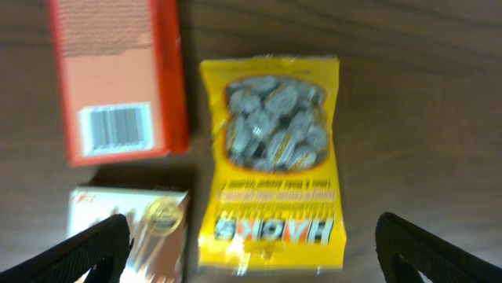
The distance from the gripper fingertips to the yellow snack pack is what?
~9.3cm
The distance from the gripper fingertips to the orange-red carton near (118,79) is what?
~12.6cm
